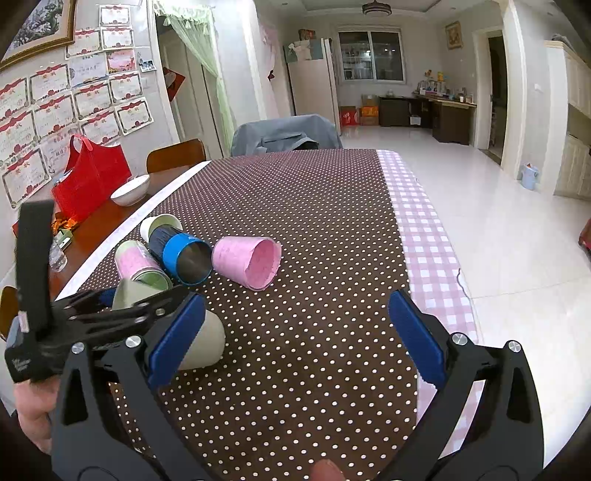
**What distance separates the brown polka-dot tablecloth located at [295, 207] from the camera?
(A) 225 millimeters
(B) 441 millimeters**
B

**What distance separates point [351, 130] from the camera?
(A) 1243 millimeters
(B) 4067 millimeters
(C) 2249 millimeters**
B

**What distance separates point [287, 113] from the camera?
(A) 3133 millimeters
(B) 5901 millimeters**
A

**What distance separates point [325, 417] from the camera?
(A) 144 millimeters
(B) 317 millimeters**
A

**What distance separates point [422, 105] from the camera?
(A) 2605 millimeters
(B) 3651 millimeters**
B

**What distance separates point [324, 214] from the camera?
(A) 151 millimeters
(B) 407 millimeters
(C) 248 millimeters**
B

